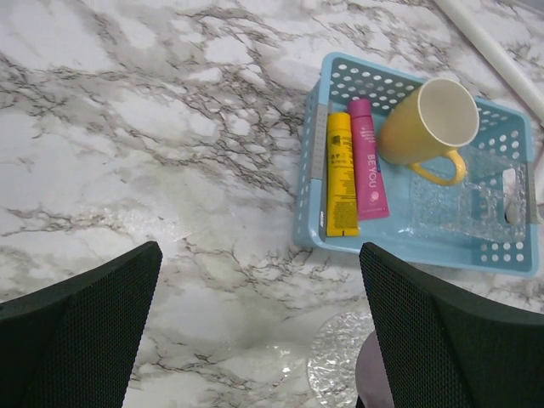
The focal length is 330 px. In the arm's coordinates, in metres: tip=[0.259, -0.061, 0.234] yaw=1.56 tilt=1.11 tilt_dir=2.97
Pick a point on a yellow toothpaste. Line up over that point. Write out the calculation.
Yellow toothpaste: at (342, 223)
Where the gripper would land: (205, 268)
Offset right in the picture ~ 0.158 m
Offset up in the picture ~ 0.054 m
Picture right, in the arm's axes = (cos(yaw), sin(yaw)) = (cos(1.56), sin(1.56)) = (0.011, 1.000)
Picture up, in the arm's axes = (-sin(yaw), cos(yaw)) = (-1.000, 0.011)
Move = offset right * picture right + offset up * picture up = 0.158 * (0.011, 1.000) + 0.054 * (-1.000, 0.011) = (-0.052, 0.159) m
Goal = tip + move = (0.259, -0.061) + (-0.052, 0.159) = (0.207, 0.098) m
Distance to move = sqrt((-0.052)**2 + 0.159**2) = 0.167 m
Lined up to begin with (within 0.02 m)? 0.167 >= 0.02, so no
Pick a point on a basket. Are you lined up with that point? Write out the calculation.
Basket: at (348, 78)
Where the gripper would land: (205, 268)
Offset right in the picture ~ 0.148 m
Offset up in the picture ~ 0.215 m
Picture right, in the arm's axes = (cos(yaw), sin(yaw)) = (cos(1.56), sin(1.56)) = (0.011, 1.000)
Picture up, in the arm's axes = (-sin(yaw), cos(yaw)) = (-1.000, 0.011)
Move = offset right * picture right + offset up * picture up = 0.148 * (0.011, 1.000) + 0.215 * (-1.000, 0.011) = (-0.213, 0.150) m
Goal = tip + move = (0.259, -0.061) + (-0.213, 0.150) = (0.046, 0.089) m
Distance to move = sqrt((-0.213)**2 + 0.150**2) = 0.261 m
Lined up (within 0.02 m)? 0.261 >= 0.02, so no
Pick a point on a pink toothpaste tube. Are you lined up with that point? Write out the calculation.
Pink toothpaste tube: at (369, 182)
Where the gripper would land: (205, 268)
Offset right in the picture ~ 0.193 m
Offset up in the picture ~ 0.105 m
Picture right, in the arm's axes = (cos(yaw), sin(yaw)) = (cos(1.56), sin(1.56)) = (0.011, 1.000)
Picture up, in the arm's axes = (-sin(yaw), cos(yaw)) = (-1.000, 0.011)
Move = offset right * picture right + offset up * picture up = 0.193 * (0.011, 1.000) + 0.105 * (-1.000, 0.011) = (-0.103, 0.194) m
Goal = tip + move = (0.259, -0.061) + (-0.103, 0.194) = (0.156, 0.133) m
Distance to move = sqrt((-0.103)**2 + 0.194**2) = 0.220 m
Lined up (within 0.02 m)? 0.220 >= 0.02, so no
